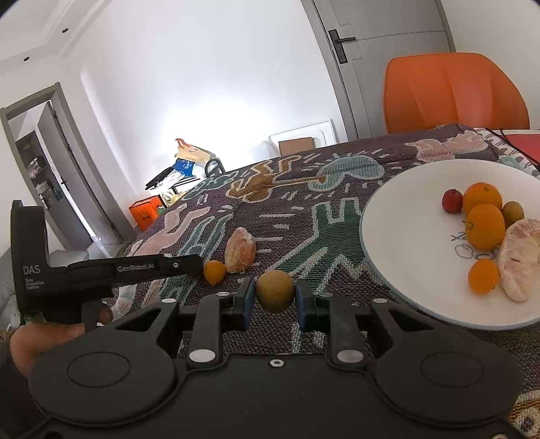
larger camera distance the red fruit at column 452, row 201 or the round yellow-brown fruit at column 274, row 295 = The red fruit
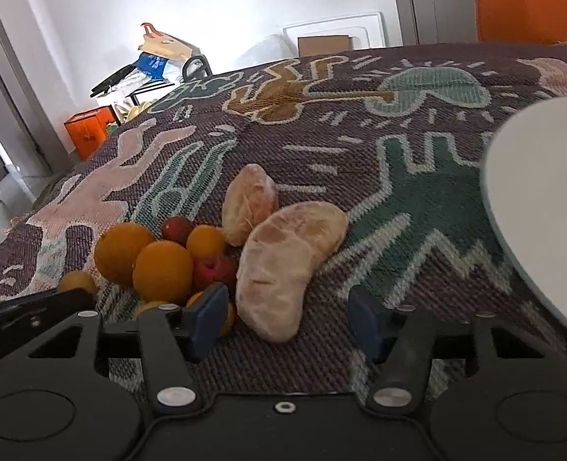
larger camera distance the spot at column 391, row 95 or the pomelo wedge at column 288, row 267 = The spot at column 391, row 95
